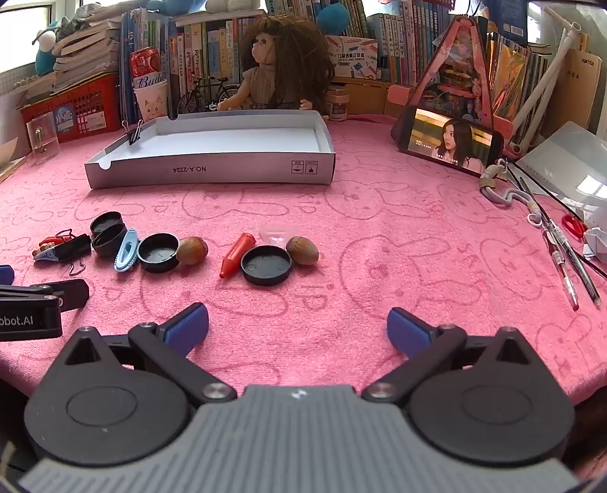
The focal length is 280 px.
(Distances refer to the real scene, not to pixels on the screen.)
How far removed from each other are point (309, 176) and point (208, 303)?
17.5 cm

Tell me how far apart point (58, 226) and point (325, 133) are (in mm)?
343

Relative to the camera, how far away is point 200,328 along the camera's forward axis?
0.128 meters

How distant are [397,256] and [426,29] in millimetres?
619

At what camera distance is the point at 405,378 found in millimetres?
60

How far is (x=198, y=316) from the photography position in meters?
0.125

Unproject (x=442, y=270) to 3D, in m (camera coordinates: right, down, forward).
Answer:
(0.108, 0.022, 0.195)

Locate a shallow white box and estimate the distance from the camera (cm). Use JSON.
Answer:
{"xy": [213, 173], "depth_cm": 28.2}

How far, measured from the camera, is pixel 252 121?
45.6 cm

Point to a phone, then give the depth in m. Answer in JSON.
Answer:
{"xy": [452, 142], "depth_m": 0.368}

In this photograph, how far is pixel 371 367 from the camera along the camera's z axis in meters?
0.135

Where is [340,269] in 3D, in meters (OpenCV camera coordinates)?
(0.028, 0.019, 0.195)

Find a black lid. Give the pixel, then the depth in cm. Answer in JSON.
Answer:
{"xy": [266, 264], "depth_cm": 19.2}

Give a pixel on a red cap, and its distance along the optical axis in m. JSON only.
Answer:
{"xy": [235, 254], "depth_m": 0.190}

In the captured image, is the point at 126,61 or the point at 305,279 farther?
the point at 126,61

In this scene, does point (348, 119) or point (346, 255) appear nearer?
point (346, 255)

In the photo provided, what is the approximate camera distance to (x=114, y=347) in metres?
0.072

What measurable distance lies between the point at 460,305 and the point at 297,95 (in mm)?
442

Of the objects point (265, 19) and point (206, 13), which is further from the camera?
point (206, 13)

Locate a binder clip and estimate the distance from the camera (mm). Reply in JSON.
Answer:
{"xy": [135, 132], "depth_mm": 372}

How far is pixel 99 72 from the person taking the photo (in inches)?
17.21

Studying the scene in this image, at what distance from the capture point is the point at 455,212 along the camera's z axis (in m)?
0.264
